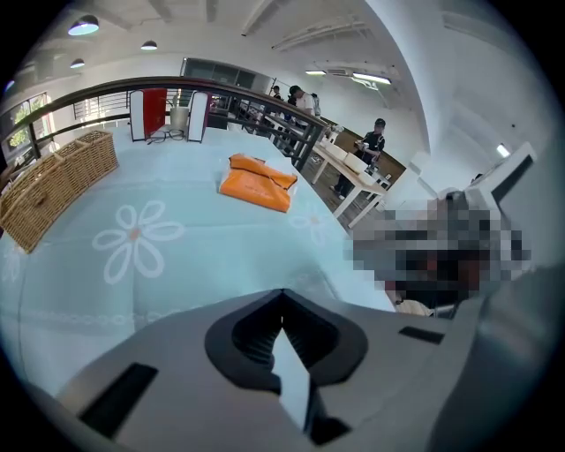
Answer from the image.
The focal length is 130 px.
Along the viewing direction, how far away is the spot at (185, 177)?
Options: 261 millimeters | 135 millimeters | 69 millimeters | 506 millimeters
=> 261 millimeters
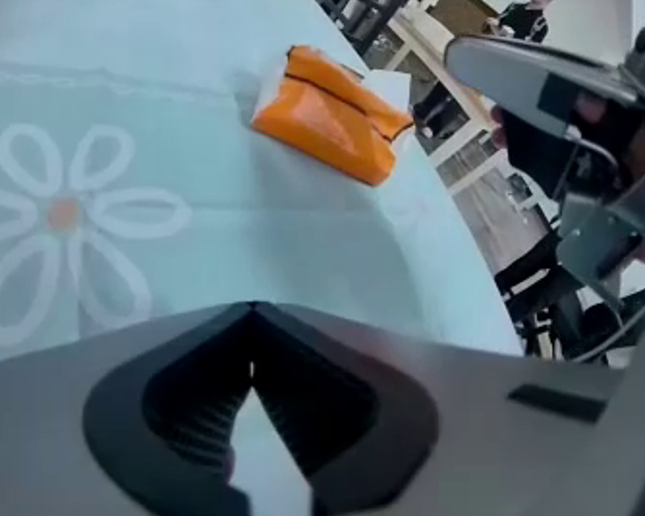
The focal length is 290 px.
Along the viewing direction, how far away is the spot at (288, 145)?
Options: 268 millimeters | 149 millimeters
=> 268 millimeters
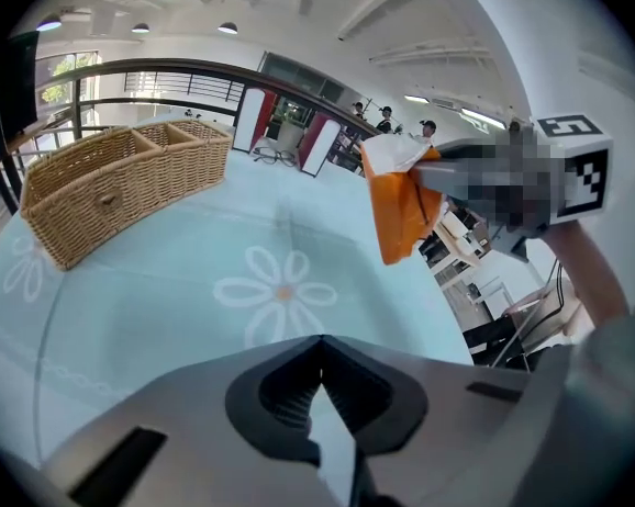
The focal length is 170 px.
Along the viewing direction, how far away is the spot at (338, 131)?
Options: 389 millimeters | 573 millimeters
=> 389 millimeters
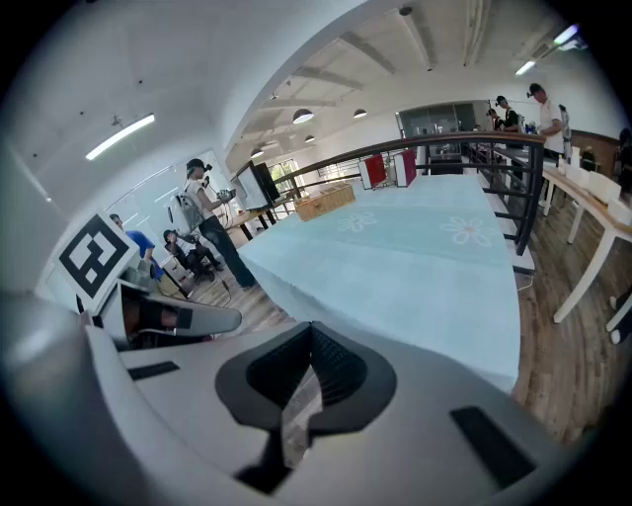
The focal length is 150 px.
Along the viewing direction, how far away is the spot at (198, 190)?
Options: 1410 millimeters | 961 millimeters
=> 1410 millimeters
